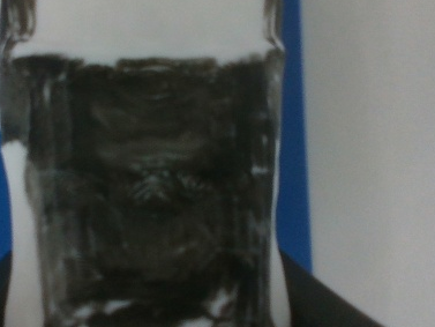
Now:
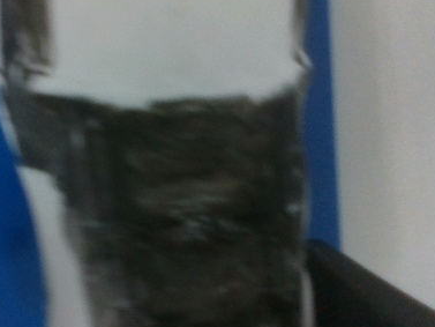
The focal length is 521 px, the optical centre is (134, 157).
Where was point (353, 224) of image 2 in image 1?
[315, 179]
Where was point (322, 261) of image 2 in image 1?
on the gripper
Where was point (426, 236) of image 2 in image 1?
[376, 189]
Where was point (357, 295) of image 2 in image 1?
on the gripper
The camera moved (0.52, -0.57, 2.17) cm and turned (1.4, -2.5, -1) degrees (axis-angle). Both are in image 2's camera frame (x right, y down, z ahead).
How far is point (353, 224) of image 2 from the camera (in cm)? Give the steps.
Same point in image 1: (315, 179)
Lens distortion: small
Corrected for the turn = (315, 179) rotated by (-1.4, 2.5, 1) degrees = (341, 196)
Disparity in y = 196 - 224 = -28 px
Pixels from centre = 196 - 157 = 39 px
Depth = (focal length * move down - pixels from centre * move ahead) / disparity = (521 * (-0.57) - 39 * 2.17) / (-28) = (-296.97 - 84.63) / (-28) = -381.6 / (-28) = 13.6 cm
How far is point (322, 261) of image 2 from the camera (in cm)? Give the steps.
Same point in image 1: it moves with the camera, so can't triangulate
Depth by eye ≈ 10.7 cm
